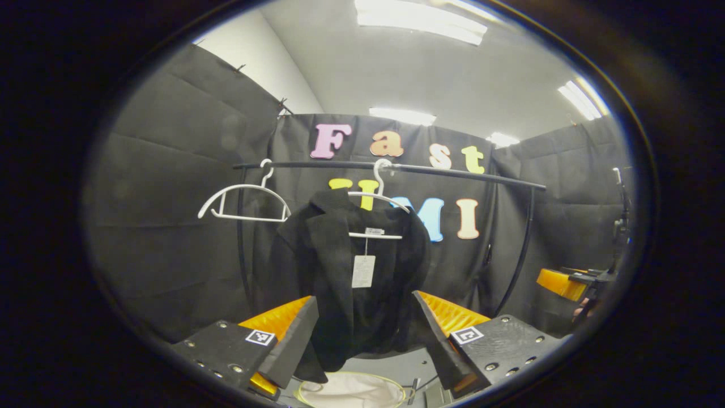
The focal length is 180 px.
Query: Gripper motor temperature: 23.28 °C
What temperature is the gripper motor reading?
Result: The gripper motor temperature reads 23.28 °C.
Query: Which of these two is further from the camera: the spot at (x=399, y=167), the spot at (x=481, y=126)?
Result: the spot at (x=481, y=126)
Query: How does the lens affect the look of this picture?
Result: Fisheye distortion with dark, rounded edges
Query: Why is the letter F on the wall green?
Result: The letter F is not green; it is a pinkish purple.
Query: How far back from the lens is the black rail at (x=396, y=168)?
Result: 0.414 meters
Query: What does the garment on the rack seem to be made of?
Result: Dark fabric
Query: which of the spot at (x=227, y=297) and the spot at (x=340, y=314) does the camera see from farther away
Result: the spot at (x=227, y=297)
